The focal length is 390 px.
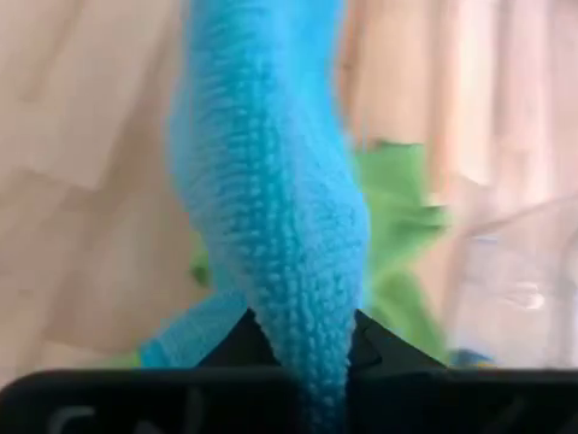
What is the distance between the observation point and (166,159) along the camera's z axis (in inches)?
8.75

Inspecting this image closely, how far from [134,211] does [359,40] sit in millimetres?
218

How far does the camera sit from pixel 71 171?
0.199 metres

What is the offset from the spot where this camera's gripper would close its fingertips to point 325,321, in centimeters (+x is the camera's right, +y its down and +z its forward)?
(0.4, 0.1, -3.4)

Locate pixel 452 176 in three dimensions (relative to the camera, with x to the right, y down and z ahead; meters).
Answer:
(0.126, -0.031, 0.310)

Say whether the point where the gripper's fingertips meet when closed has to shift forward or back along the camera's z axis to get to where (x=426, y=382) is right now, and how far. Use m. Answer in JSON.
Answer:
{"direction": "back", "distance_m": 0.068}

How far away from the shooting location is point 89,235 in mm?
196

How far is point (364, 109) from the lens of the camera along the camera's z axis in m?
0.291

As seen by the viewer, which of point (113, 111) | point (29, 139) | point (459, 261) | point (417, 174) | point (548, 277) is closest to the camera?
point (29, 139)

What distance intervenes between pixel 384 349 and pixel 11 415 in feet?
0.169

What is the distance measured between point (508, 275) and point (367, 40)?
212 mm

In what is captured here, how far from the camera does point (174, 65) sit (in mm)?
238

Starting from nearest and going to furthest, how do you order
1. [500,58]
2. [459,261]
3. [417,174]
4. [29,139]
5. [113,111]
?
[29,139], [113,111], [417,174], [459,261], [500,58]

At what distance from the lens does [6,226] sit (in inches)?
7.14

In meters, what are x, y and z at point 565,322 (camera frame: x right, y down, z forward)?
(0.218, 0.084, 0.319)

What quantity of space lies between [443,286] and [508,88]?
0.209 meters

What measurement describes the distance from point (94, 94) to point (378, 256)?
182 mm

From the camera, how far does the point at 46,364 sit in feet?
0.572

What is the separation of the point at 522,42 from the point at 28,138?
43.6 cm

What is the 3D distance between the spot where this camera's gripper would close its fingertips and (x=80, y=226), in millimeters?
142

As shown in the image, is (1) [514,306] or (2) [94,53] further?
(1) [514,306]

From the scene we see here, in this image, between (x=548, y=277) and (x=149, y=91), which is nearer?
(x=149, y=91)

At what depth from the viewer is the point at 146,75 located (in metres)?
0.229

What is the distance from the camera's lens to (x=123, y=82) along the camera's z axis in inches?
8.76

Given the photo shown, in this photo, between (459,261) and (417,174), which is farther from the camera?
(459,261)

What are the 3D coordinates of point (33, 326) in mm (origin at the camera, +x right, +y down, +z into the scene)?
(-122, 52, 176)

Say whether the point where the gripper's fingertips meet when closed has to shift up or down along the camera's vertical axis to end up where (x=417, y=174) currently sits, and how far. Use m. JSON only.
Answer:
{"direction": "up", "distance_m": 0.047}
